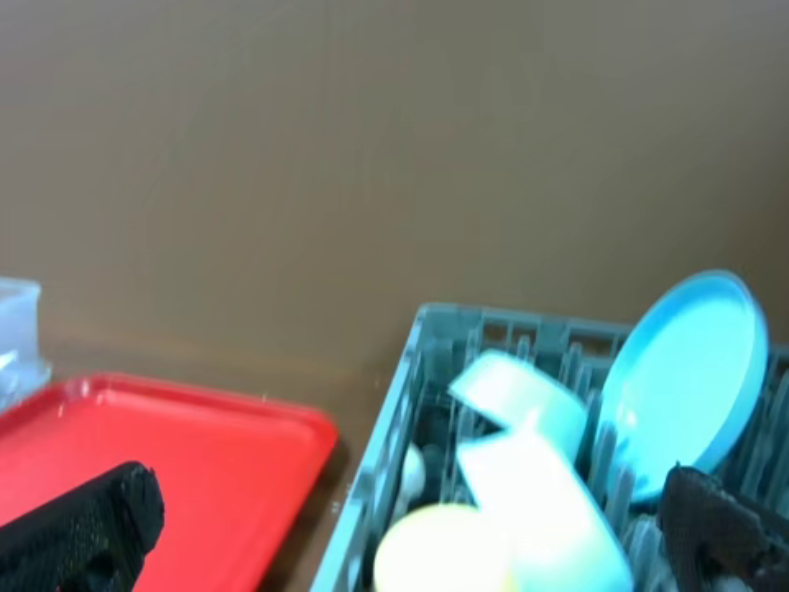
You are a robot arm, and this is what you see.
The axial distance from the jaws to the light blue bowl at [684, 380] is 280 millimeters.
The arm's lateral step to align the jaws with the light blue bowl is 215 millimeters right.
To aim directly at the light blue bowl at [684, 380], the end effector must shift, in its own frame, down.
